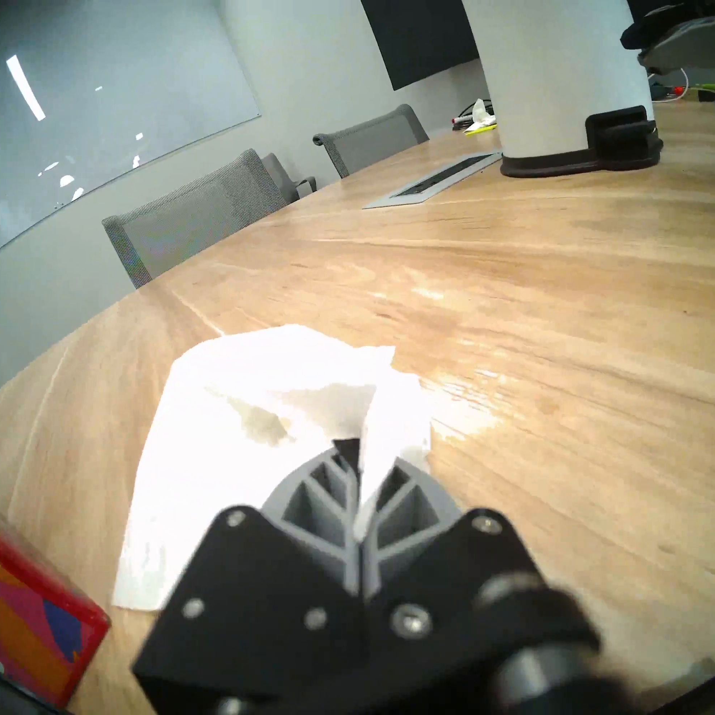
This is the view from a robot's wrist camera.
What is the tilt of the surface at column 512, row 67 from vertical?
around 1°
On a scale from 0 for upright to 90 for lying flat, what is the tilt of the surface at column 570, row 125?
around 1°
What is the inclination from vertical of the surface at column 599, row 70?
around 1°
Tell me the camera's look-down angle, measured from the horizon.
around 31°
